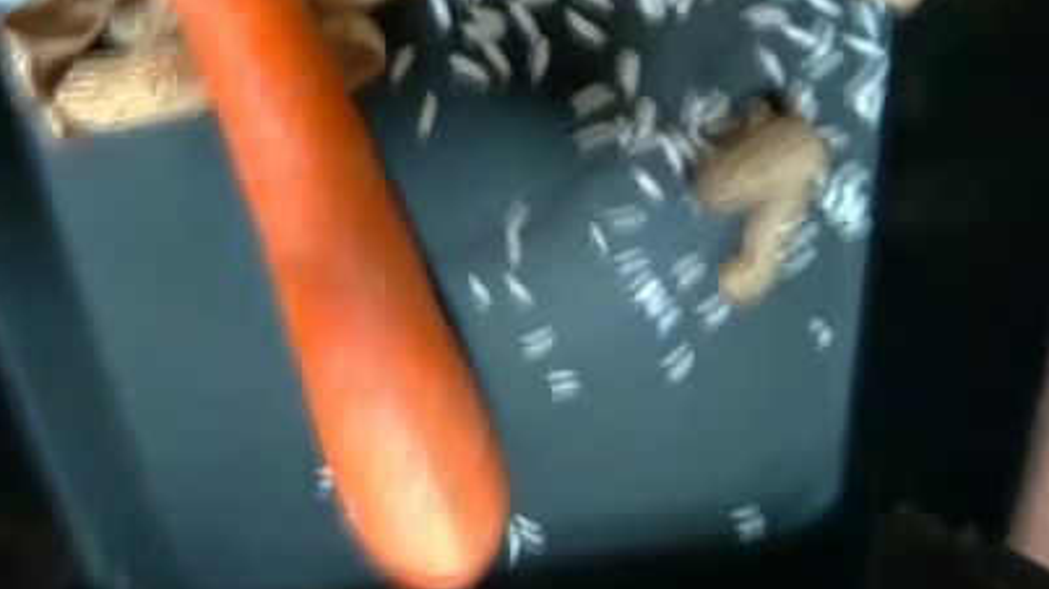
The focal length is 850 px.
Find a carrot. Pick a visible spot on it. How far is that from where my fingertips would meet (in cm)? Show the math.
Where the fingertips would meet: pixel (463, 534), depth: about 9.5 cm
Carrot: pixel (396, 410), depth: about 12.7 cm
Ahead = object depth - fingertip depth = 12.7 - 9.5 = 3.2 cm
Right of the fingertips: about -1.0 cm
Down from the fingertips: about -0.7 cm
Straight-line distance = sqrt(ahead^2 + right^2 + down^2) = sqrt(3.2^2 + (-1.0)^2 + (-0.7)^2) = 3.4 cm
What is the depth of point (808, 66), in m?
0.145
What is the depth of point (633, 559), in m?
0.191
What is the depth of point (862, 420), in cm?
17.6
